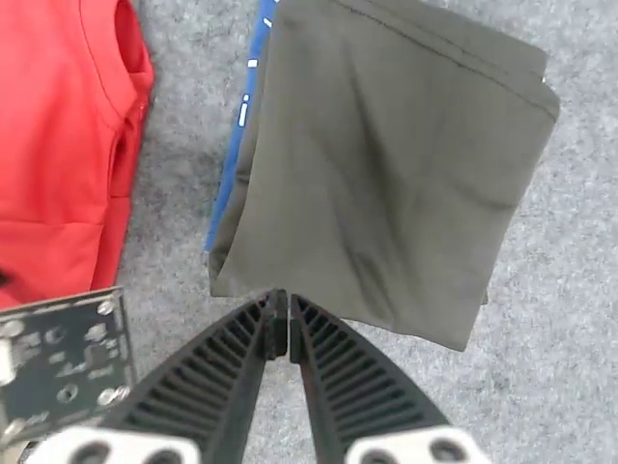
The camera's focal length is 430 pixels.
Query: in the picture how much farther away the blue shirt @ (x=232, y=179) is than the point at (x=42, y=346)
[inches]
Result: 4.7
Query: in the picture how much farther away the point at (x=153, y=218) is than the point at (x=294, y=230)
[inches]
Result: 1.7
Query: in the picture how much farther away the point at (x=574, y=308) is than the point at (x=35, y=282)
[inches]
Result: 4.4
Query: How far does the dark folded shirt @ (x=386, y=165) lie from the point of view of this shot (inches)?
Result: 9.1
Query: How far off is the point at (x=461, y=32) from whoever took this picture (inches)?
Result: 8.6
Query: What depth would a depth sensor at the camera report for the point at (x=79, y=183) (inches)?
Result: 9.4
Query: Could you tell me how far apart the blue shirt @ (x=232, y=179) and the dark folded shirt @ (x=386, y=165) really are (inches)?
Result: 3.3
